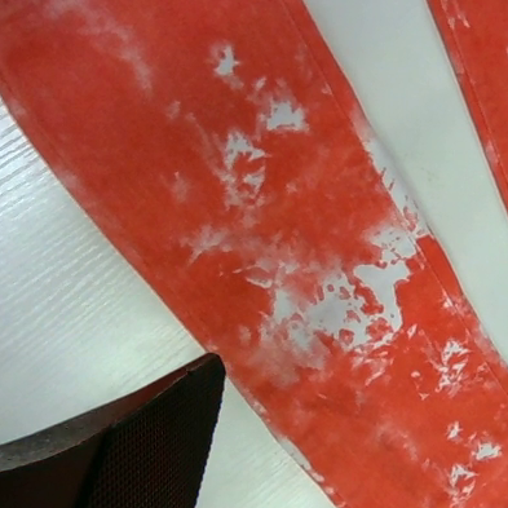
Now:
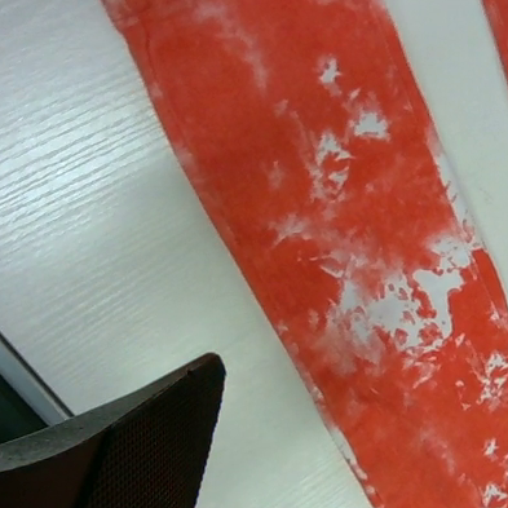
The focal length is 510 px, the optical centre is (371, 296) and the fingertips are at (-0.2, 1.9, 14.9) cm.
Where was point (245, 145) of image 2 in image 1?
[138, 159]
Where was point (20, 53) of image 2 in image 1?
out of view
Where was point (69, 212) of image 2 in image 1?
out of view
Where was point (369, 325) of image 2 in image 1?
[309, 331]
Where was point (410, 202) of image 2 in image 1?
[341, 196]
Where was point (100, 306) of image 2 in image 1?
[1, 351]
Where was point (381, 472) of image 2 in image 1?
[338, 473]
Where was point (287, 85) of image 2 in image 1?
[177, 84]
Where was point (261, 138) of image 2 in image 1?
[156, 149]
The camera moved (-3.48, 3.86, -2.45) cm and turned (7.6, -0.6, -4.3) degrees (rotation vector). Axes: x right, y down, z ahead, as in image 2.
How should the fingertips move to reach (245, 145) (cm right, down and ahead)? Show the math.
In image 1: (138, 159)
Lens distortion: small
With the camera's turn undone = (138, 159) rotated by (-7.6, 0.6, 4.3) degrees = (159, 214)
Parallax in x = 159 − 245 = -86 px
Pixels from centre = 159 − 371 = -212 px
Depth = (focal length × move right − pixels from centre × move ahead) ÷ parallax = (510 × (-3.48) − (-212) × (-2.45)) ÷ (-86) = (-1774.8 − 519.4) ÷ (-86) = -2294.2 ÷ (-86) = 26.7 cm
Right of the camera = (x − centre x) × depth ÷ focal length = (245 − 371) × 26.7 ÷ 510 = -6.6 cm
Down from the camera = (y − centre y) × depth ÷ focal length = (145 − 296) × 26.7 ÷ 510 = -7.9 cm
From the fingertips = (right, down, depth) − fingertips = (-6.6, -7.9, 26.7) − (-0.2, 1.9, 14.9) = (-6.4, -9.8, 11.8) cm
Between the fingers? no
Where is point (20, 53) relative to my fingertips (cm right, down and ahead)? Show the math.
In image 1: out of view, so can't triangulate
Depth by eye ≈ 22.2 cm
Right of the camera ≈ -15.6 cm
Down from the camera ≈ -10.8 cm
From the fingertips = (right, down, depth) − fingertips = (-15.6, -10.8, 22.2) − (-0.2, 1.9, 14.9) = (-15.4, -12.7, 7.3) cm
Between the fingers? no
